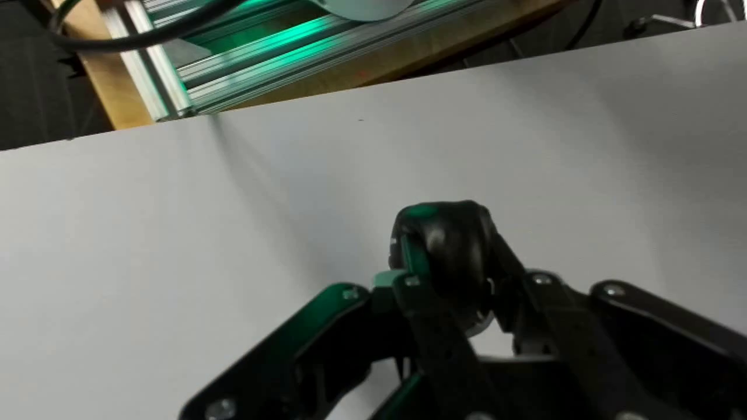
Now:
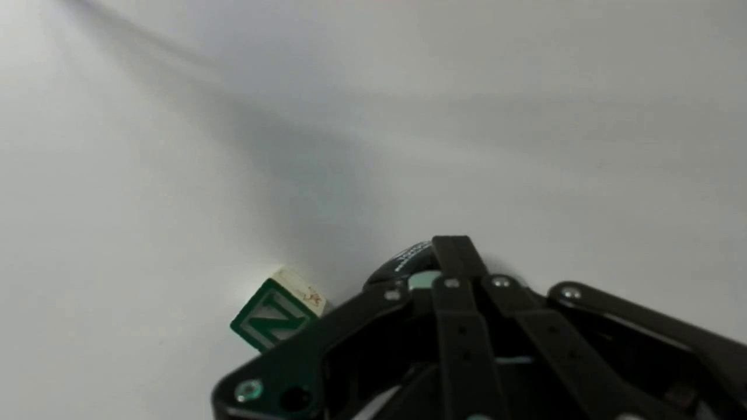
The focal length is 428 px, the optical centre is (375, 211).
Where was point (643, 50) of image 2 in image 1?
[523, 180]
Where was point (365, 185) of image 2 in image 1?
[379, 261]
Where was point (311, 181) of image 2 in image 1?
[347, 260]
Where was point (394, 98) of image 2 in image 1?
[393, 210]
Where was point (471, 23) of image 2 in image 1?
[432, 167]
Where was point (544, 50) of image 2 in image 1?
[472, 181]
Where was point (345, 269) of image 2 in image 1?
hidden
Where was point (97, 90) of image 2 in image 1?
[214, 210]
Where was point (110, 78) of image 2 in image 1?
[222, 203]
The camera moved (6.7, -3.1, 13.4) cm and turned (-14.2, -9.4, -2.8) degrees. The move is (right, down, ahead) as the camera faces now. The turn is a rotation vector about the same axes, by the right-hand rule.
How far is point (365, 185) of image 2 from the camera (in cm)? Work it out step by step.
Same point in image 1: (379, 261)
Lens distortion: small
Without the rotation = (379, 261) rotated by (14.2, 9.4, 2.8) degrees = (451, 156)
Disparity in x = 451 - 365 = 86 px
Pixels from centre = 451 - 375 = 76 px
Depth = (focal length * move right - pixels from centre * move ahead) / disparity = (428 * 6.7 - 76 * 13.4) / 86 = (2867.6 - 1018.4) / 86 = 1849.2 / 86 = 21.5 cm
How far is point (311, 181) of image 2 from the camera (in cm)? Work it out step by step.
Same point in image 1: (347, 260)
Lens distortion: small
Without the rotation = (347, 260) rotated by (14.2, 9.4, 2.8) degrees = (418, 153)
Disparity in x = 418 - 311 = 107 px
Pixels from centre = 418 - 375 = 43 px
Depth = (focal length * move right - pixels from centre * move ahead) / disparity = (428 * 6.7 - 43 * 13.4) / 107 = (2867.6 - 576.2) / 107 = 2291.4 / 107 = 21.4 cm
